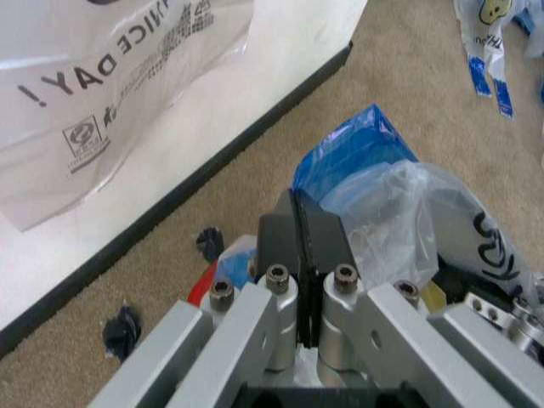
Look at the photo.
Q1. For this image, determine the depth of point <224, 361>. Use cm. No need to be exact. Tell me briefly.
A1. That's 6 cm.

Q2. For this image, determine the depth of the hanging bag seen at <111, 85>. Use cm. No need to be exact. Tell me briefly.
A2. That's 21 cm.

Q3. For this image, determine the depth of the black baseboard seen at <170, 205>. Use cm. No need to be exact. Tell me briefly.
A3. That's 51 cm.

